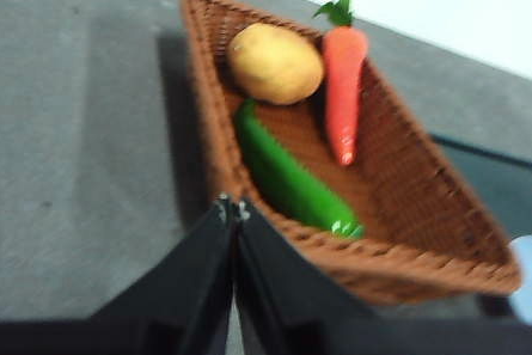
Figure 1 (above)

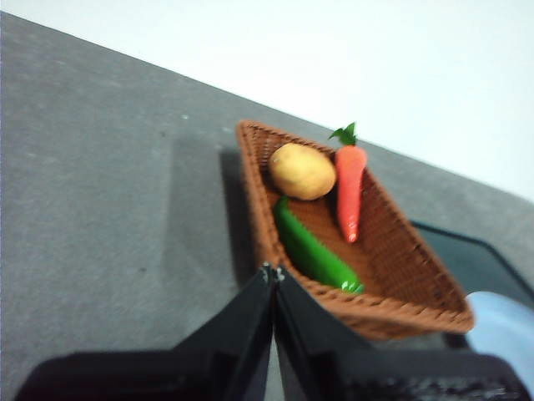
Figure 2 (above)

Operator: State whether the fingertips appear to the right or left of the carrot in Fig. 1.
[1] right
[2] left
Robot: 2
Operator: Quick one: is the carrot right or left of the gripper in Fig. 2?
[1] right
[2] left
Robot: 1
